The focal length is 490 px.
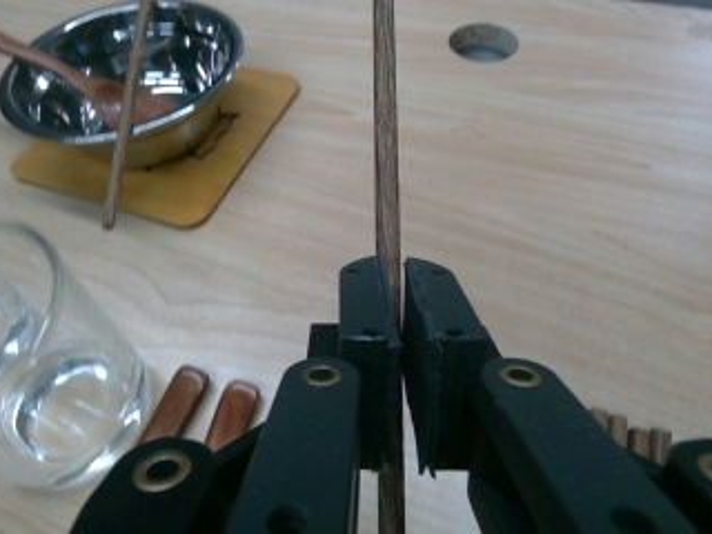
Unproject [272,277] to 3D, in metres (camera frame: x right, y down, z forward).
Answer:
(-0.042, 0.005, 0.240)

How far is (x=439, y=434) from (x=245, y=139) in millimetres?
254

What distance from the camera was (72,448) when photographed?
0.188 m

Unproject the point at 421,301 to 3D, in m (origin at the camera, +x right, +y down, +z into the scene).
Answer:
(0.012, 0.006, 0.086)

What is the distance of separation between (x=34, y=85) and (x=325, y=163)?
171 millimetres

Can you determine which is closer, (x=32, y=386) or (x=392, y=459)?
(x=392, y=459)

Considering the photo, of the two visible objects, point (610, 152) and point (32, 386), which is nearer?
point (32, 386)

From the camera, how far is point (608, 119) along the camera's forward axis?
0.295 m

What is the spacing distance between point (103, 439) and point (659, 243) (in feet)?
0.883

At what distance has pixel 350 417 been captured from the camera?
6.2 cm

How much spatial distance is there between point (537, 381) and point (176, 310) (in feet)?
0.650

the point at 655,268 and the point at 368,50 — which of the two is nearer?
the point at 655,268

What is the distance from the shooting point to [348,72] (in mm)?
334

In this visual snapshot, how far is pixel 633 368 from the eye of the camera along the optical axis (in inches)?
8.12

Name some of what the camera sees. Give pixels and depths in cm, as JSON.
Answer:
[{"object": "wooden spoon", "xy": [16, 50], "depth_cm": 26.8}, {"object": "small coaster", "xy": [216, 156], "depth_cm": 28.6}]

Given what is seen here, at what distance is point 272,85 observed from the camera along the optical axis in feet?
1.062

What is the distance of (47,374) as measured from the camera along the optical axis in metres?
0.137

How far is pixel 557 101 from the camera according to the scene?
30.7cm
